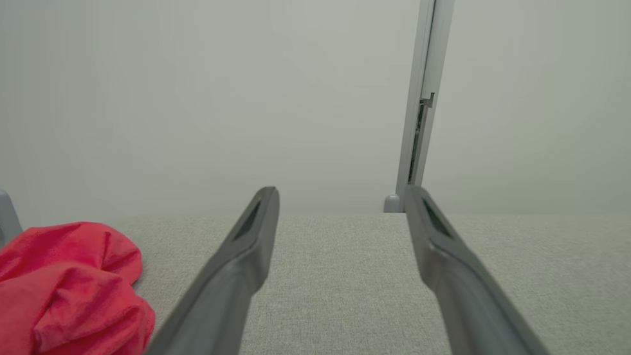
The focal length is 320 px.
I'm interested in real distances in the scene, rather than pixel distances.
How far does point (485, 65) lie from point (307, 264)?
0.62 metres

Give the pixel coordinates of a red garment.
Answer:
(45, 307)

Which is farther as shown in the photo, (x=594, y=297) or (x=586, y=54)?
(x=586, y=54)

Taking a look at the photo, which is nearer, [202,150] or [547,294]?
[547,294]

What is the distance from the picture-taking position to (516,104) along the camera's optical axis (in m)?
0.70

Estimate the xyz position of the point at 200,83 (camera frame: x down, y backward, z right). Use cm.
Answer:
(-20.0, -69.6, -24.4)

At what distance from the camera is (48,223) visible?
0.82m

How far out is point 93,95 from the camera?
0.70m

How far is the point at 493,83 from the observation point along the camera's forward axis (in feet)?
2.25

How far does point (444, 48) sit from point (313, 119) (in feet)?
1.08

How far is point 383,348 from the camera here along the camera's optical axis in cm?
24.3

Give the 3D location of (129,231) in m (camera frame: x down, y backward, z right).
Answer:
(0.069, -0.421, -0.234)

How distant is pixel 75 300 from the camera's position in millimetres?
193

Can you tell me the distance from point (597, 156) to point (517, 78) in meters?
0.34

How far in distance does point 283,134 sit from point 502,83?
0.52 meters

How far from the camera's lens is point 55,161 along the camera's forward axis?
2.491ft

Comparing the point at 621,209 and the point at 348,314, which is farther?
the point at 621,209

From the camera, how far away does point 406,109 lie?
2.350 ft
